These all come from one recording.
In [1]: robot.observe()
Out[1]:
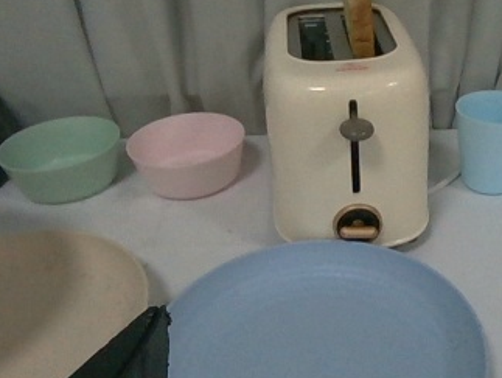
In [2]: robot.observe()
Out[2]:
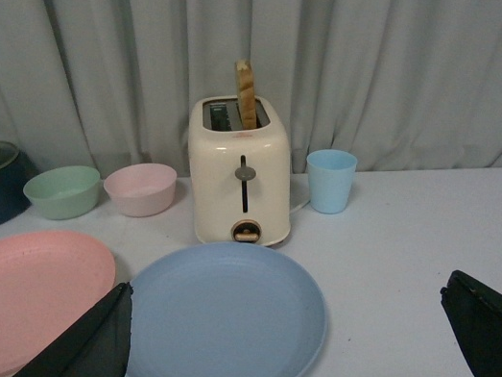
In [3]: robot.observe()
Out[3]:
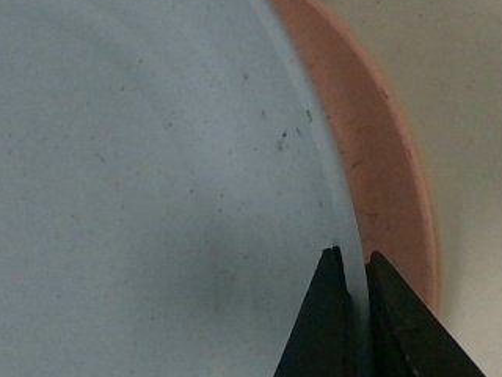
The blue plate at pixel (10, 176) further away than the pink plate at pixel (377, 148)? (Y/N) N
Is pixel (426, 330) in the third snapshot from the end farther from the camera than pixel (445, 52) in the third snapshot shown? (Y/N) Y
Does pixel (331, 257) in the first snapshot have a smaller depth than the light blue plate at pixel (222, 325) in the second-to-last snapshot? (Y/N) N
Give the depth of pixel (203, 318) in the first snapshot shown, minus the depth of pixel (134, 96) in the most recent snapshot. 33.7 cm
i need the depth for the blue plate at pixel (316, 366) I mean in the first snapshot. 42.7 cm
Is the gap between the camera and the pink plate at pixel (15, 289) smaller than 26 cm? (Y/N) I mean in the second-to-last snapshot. N
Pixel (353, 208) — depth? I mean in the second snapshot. 62.7 cm
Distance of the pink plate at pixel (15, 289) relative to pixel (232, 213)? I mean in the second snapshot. 29.0 cm
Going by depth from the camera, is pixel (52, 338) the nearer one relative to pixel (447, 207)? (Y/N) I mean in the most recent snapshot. Y
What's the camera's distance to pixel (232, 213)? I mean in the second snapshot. 49.5 cm
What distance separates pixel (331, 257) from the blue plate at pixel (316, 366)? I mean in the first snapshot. 10.4 cm
